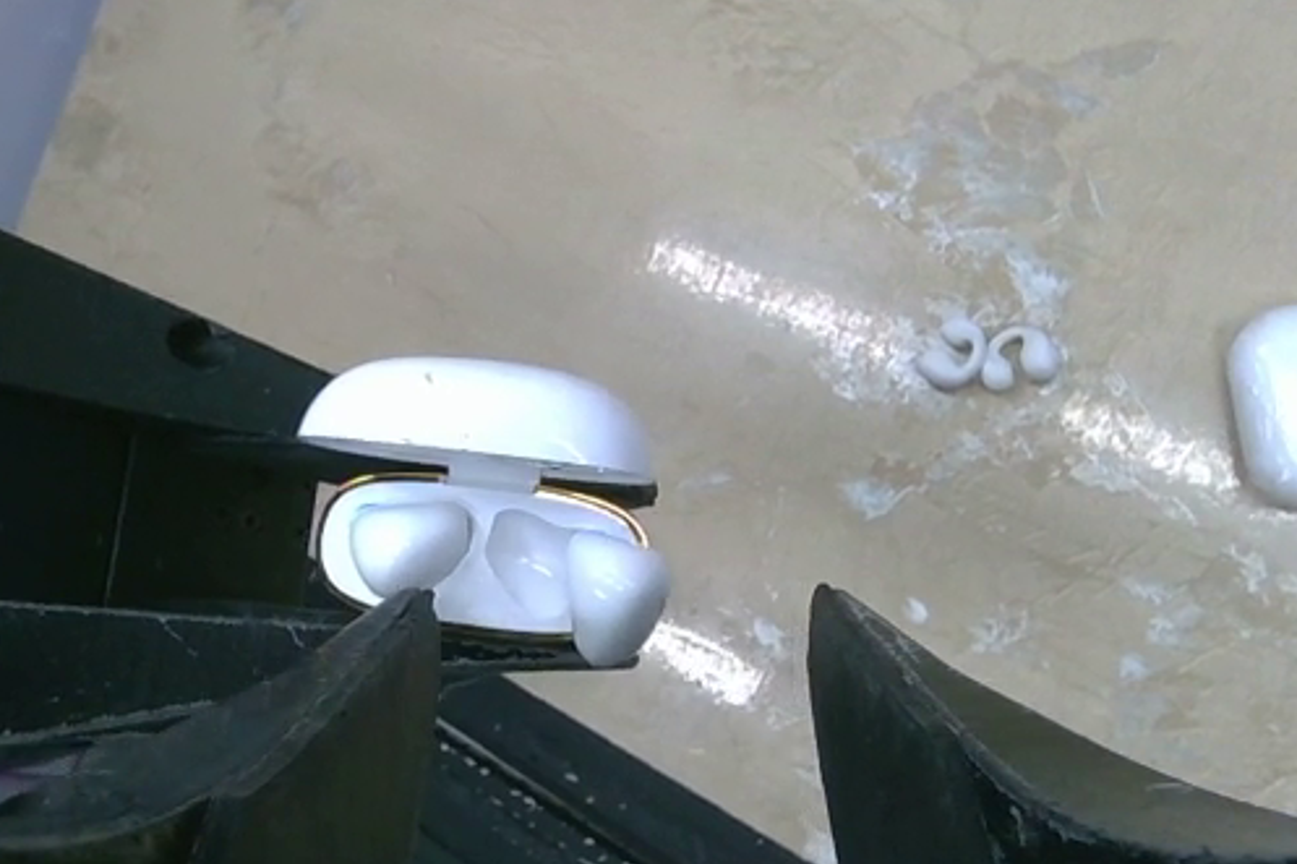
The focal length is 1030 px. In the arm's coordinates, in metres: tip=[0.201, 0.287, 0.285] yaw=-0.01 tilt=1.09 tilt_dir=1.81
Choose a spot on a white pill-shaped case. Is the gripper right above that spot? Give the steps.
White pill-shaped case: pixel (499, 523)
Where the gripper would land: (619, 611)
Gap right in the image ≈ -0.017 m
Gap up in the image ≈ 0.013 m
Image right, in the arm's axes = (cos(yaw), sin(yaw)) = (cos(-0.01), sin(-0.01)) = (1.000, -0.010)
Image up, in the arm's axes = (-sin(yaw), cos(yaw)) = (0.010, 1.000)
Move = gap right × image right + gap up × image up = -0.017 × (1.000, -0.010) + 0.013 × (0.010, 1.000) = (-0.017, 0.013) m
New position = tip + move = (0.201, 0.287) + (-0.017, 0.013) = (0.184, 0.300) m
Distance to move = √((-0.017)² + 0.013²) = 0.021 m
Lined up (within 0.02 m)? 0.021 ≥ 0.02, so no
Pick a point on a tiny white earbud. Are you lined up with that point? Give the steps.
Tiny white earbud: pixel (408, 544)
Where the gripper would land: (619, 611)
Gap right in the image ≈ -0.027 m
Gap up in the image ≈ 0.010 m
Image right, in the arm's axes = (cos(yaw), sin(yaw)) = (cos(-0.01), sin(-0.01)) = (1.000, -0.010)
Image up, in the arm's axes = (-sin(yaw), cos(yaw)) = (0.010, 1.000)
Move = gap right × image right + gap up × image up = -0.027 × (1.000, -0.010) + 0.010 × (0.010, 1.000) = (-0.027, 0.010) m
New position = tip + move = (0.201, 0.287) + (-0.027, 0.010) = (0.174, 0.297) m
Distance to move = √((-0.027)² + 0.010²) = 0.029 m
Lined up (within 0.02 m)? 0.029 ≥ 0.02, so no
